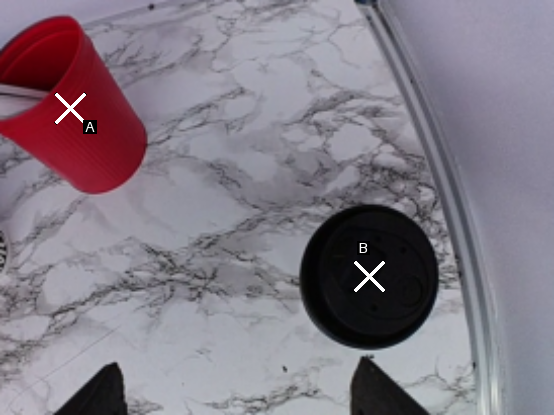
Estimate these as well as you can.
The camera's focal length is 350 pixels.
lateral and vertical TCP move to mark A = 0.121 m left; 0.051 m up
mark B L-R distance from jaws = 0.076 m right
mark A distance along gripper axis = 0.181 m
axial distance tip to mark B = 0.089 m
